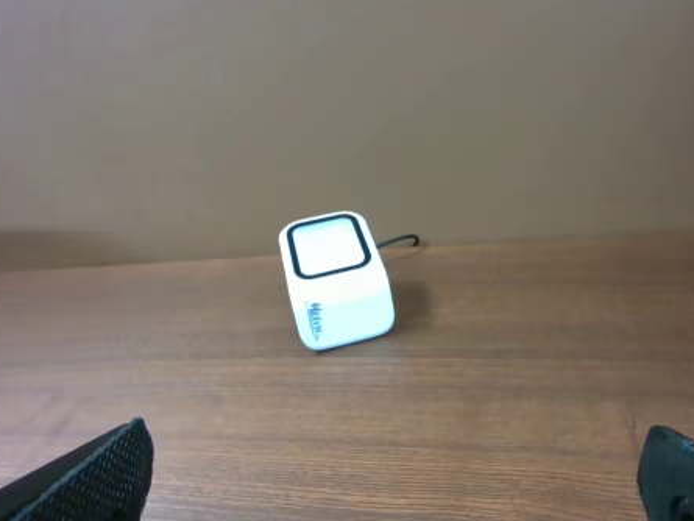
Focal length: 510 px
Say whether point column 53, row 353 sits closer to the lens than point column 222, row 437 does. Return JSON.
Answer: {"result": false}
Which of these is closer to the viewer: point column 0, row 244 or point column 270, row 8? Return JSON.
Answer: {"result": "point column 270, row 8"}
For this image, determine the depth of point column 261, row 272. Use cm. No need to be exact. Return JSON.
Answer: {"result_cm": 66}
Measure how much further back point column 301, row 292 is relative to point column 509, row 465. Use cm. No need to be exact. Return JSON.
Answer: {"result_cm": 15}
